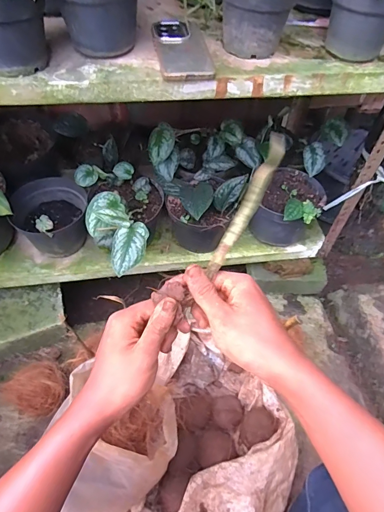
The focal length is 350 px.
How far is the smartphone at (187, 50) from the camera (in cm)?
54.7
